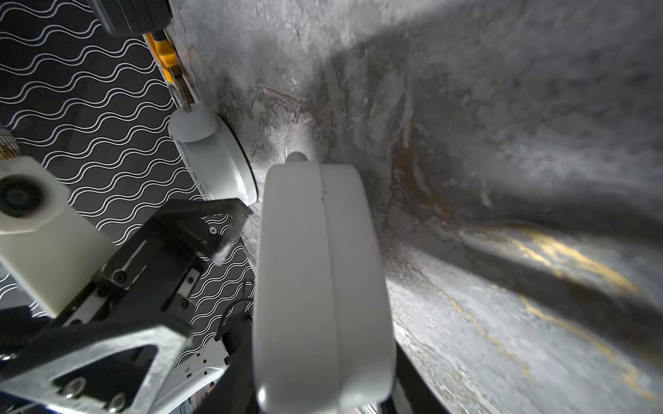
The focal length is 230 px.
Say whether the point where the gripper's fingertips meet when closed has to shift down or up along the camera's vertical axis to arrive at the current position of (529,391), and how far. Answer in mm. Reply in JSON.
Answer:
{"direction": "down", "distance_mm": 17}

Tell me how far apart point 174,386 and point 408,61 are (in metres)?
0.555

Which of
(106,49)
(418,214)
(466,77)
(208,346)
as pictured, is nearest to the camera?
(466,77)

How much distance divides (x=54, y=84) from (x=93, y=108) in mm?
68

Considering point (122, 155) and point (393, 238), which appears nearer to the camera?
point (393, 238)

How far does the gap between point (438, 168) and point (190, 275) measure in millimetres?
204

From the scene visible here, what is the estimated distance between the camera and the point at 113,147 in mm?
563

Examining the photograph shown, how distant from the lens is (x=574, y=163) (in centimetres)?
5.2

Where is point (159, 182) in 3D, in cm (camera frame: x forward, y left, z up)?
(62.7, 43.9, 5.0)

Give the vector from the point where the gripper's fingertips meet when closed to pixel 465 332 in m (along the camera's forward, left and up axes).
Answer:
(0.008, -0.064, -0.003)

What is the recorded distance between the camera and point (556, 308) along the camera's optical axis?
0.224 ft

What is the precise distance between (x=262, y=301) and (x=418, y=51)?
0.081m

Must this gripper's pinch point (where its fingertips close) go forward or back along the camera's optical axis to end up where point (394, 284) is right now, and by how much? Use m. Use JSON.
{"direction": "forward", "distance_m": 0.036}

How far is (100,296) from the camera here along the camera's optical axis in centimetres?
13.7

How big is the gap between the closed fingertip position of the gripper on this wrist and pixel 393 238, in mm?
52

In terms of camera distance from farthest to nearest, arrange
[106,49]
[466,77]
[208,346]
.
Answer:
[106,49] → [208,346] → [466,77]

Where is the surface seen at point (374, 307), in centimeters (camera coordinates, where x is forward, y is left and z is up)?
(6.8, -1.5, -2.9)

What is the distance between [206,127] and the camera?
0.238m

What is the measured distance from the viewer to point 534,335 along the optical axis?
3.05 inches

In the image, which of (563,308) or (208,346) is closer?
(563,308)

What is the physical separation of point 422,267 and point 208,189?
8.54 inches

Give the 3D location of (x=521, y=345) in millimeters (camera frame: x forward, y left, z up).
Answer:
(83, -72, -48)

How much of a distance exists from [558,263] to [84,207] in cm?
79.7

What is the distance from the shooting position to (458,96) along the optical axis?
0.064m

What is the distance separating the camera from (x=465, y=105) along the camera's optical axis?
6.4cm

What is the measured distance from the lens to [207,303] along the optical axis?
2.474 ft
